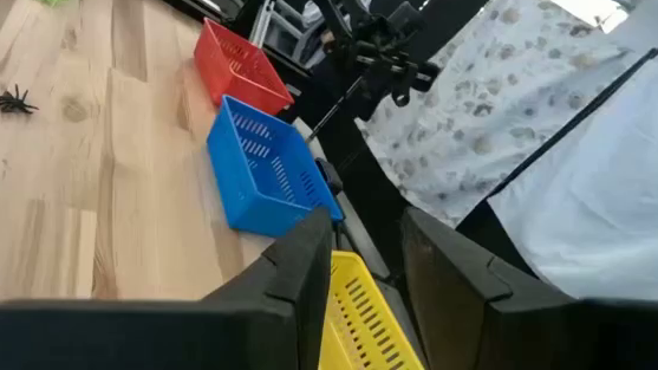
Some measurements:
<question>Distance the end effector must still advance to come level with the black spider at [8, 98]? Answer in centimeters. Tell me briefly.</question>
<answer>Still 19.2 cm.</answer>
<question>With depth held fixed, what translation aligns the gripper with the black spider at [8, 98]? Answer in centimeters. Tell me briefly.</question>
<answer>I'd say 26.2 cm to the left and 0.1 cm up.</answer>
